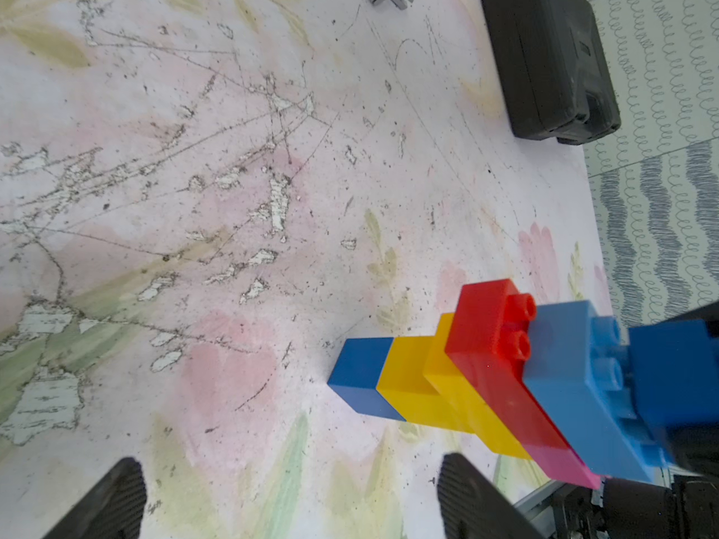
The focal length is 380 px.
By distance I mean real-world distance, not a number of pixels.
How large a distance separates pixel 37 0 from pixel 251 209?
0.129 metres

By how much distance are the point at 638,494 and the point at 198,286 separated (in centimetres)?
48.4

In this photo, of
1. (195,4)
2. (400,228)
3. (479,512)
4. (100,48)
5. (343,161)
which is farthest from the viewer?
(400,228)

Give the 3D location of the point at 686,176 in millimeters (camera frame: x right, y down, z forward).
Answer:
(507, -140, 703)

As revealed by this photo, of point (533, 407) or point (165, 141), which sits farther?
point (165, 141)

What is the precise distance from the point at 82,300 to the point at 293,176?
0.449 ft

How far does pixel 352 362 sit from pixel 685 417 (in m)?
0.141

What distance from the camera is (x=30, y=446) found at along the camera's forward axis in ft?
0.394

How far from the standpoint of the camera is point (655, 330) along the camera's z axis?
0.485 feet

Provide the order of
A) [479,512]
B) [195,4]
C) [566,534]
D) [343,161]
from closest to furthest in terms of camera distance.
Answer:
[479,512]
[195,4]
[343,161]
[566,534]

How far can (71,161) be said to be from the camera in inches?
5.61

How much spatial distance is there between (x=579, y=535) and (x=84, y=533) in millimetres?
495

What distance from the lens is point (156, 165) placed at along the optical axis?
17.0 centimetres

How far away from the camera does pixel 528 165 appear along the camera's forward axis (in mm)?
527

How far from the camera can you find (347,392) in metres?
0.226

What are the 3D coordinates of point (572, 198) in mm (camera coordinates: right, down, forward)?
(308, -100, 628)

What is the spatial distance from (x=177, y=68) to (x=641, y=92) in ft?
2.698

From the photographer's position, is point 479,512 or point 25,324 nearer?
point 479,512

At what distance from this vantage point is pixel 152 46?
0.177 metres

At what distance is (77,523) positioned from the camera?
0.209 ft

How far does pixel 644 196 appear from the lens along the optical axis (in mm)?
736

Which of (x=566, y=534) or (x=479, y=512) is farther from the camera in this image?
(x=566, y=534)

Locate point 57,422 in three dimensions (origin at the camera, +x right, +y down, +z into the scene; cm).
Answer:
(-11.6, 5.6, 12.7)
